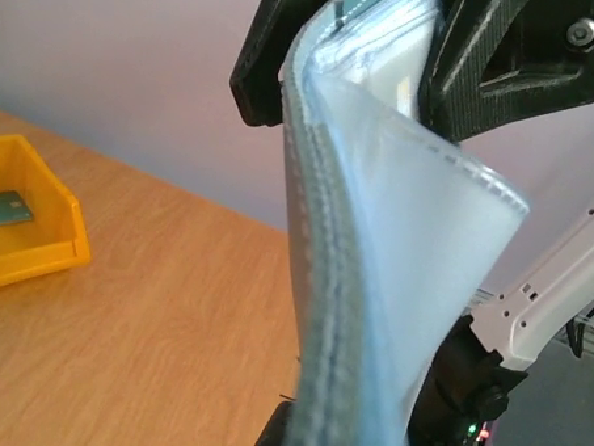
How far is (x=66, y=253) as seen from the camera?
55.2cm

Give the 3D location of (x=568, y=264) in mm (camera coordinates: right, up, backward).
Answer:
(234, -36, -429)

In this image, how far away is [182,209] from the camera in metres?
0.743

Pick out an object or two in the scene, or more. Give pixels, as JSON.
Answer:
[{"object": "card holder", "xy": [344, 331]}]

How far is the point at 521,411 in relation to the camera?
24.89 inches

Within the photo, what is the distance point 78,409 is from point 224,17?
509 millimetres

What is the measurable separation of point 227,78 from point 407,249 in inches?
26.75

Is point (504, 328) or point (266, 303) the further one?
point (266, 303)

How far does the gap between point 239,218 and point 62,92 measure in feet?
1.085

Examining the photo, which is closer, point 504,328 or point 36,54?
point 504,328

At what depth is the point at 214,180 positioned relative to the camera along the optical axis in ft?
2.684

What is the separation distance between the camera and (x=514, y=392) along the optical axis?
2.151 feet

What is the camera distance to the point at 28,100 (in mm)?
818

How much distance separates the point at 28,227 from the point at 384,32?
603 millimetres

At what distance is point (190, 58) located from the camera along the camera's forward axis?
73.2cm

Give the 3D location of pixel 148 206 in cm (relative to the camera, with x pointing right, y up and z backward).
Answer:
(-20.4, 2.2, -72.2)

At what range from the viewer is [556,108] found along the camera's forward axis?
0.140 meters

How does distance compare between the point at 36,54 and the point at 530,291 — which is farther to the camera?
the point at 36,54
